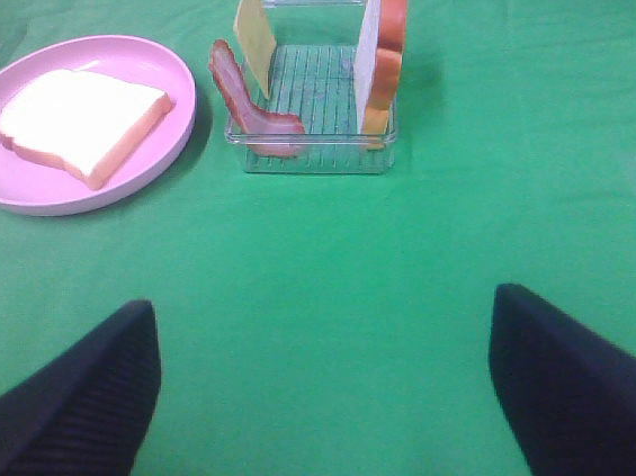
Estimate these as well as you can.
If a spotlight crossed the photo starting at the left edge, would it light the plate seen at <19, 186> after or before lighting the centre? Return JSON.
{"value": "before"}
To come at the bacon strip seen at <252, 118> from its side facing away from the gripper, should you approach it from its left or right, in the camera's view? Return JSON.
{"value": "left"}
